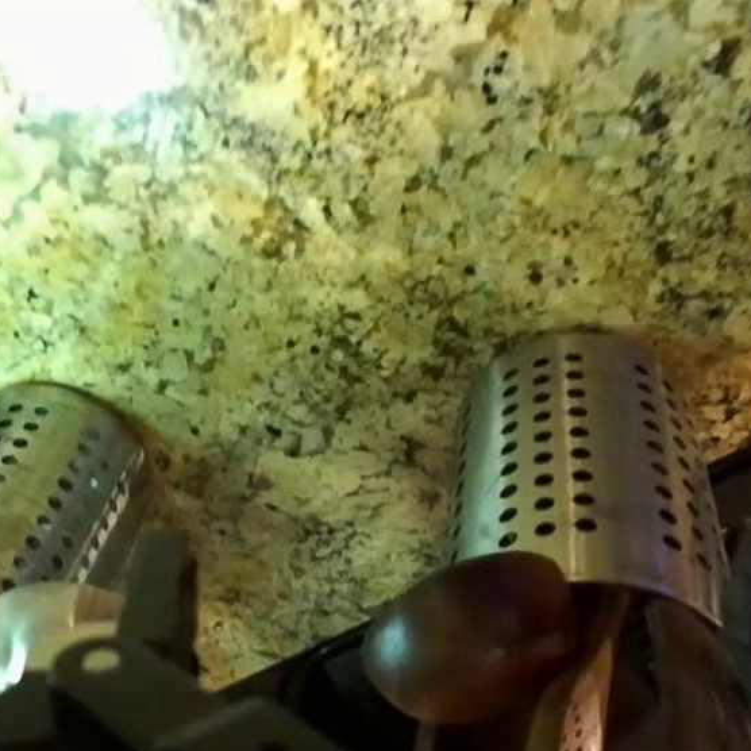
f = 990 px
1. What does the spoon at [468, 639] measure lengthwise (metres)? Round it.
0.08 metres
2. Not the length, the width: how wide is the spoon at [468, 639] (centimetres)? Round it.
5 centimetres
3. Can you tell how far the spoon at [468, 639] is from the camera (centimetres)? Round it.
34 centimetres
